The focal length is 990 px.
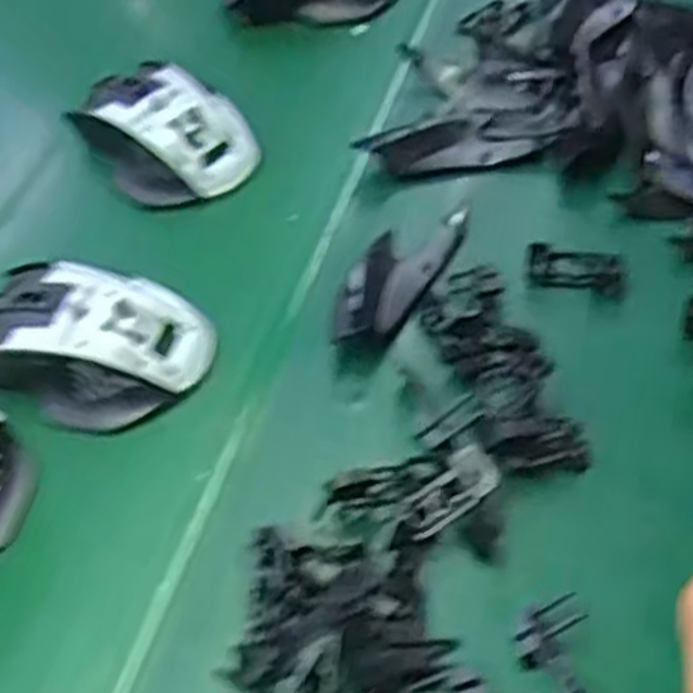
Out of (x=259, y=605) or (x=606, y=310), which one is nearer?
(x=259, y=605)

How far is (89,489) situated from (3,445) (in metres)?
0.042

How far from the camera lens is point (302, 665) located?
33.2 cm

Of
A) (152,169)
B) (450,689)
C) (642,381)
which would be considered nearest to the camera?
(450,689)

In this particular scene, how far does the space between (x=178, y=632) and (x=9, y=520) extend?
88mm

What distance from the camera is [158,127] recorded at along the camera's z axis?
19.55 inches

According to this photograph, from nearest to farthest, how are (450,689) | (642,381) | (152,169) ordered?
(450,689), (642,381), (152,169)

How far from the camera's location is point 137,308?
43.7cm

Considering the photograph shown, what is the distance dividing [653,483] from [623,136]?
181 mm

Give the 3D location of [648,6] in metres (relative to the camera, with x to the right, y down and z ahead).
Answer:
(0.162, -0.182, 0.528)

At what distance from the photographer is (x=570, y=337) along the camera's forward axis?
417 mm

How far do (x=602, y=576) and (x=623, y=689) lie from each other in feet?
0.129

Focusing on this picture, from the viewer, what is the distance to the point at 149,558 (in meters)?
0.387

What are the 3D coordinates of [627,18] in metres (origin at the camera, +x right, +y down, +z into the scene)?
(0.148, -0.173, 0.520)

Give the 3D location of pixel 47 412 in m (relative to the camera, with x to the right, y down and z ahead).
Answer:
(-0.129, 0.029, 0.432)

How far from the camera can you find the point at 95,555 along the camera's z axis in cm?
39.0

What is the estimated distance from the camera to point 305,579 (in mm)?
348

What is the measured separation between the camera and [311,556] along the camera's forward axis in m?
0.357

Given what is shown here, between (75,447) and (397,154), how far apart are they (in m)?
0.206

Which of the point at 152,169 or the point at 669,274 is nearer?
the point at 669,274

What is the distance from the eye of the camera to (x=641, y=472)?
14.98 inches

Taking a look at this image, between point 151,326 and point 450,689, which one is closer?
point 450,689

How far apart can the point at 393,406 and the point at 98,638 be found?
0.475 feet
